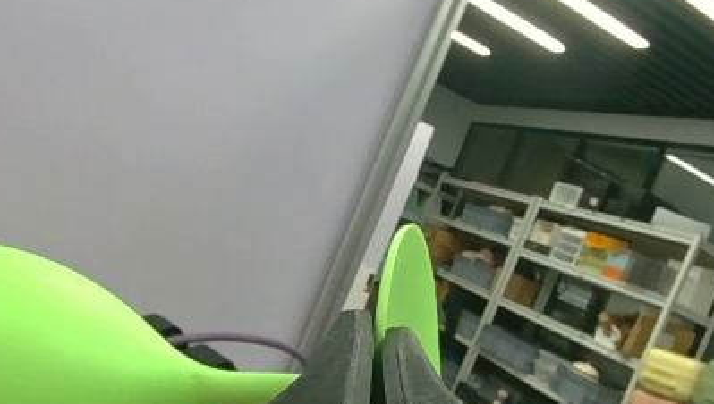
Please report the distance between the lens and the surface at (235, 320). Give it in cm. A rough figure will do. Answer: 88 cm
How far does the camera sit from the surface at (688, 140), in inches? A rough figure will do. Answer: 193 in
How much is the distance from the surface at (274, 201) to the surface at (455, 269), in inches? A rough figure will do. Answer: 205 in
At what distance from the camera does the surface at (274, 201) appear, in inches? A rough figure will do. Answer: 35 in
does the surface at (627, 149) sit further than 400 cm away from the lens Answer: yes
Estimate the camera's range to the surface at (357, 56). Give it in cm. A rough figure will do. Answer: 89 cm
